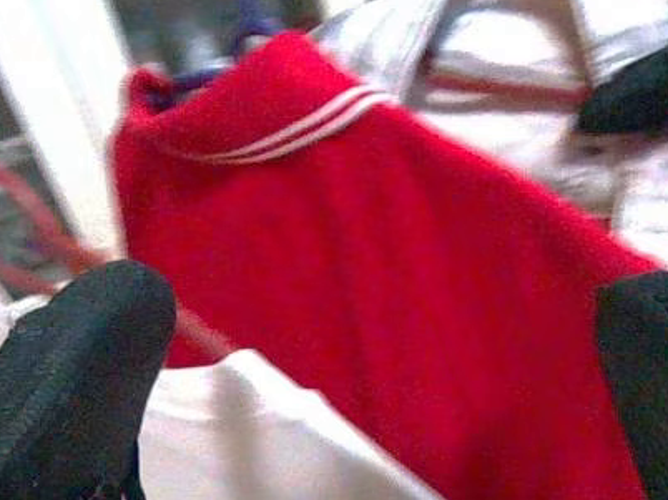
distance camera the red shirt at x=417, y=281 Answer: 9.6 in
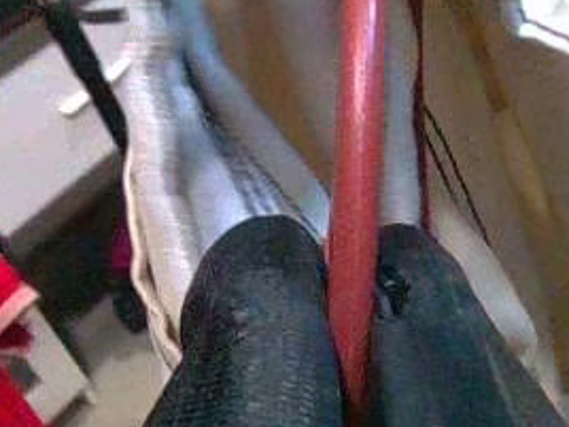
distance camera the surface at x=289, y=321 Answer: 2.8 in
